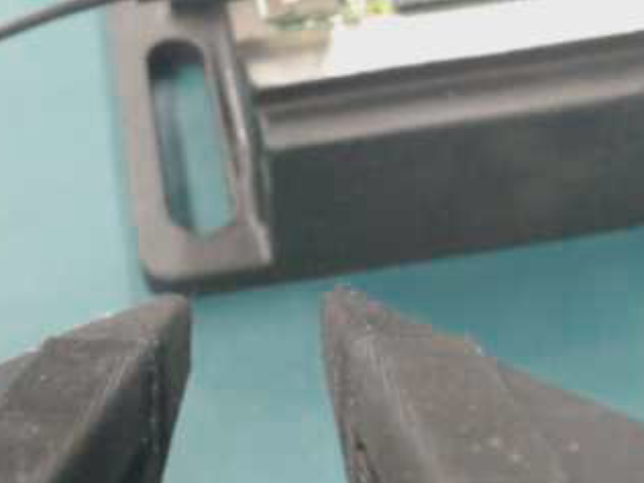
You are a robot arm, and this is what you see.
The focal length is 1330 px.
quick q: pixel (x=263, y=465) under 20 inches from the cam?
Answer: yes
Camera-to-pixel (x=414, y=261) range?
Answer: The depth is 11.7 inches.
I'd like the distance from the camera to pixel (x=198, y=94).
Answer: It's 12.9 inches away.
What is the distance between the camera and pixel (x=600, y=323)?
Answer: Pixel (x=600, y=323) sits about 11.2 inches away.
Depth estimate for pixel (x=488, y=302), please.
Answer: Somewhere near 11.4 inches.
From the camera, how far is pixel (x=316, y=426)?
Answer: 10.6 inches from the camera.
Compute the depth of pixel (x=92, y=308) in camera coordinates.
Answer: Approximately 11.2 inches.
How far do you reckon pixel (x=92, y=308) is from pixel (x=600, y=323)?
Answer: It's about 4.3 inches.
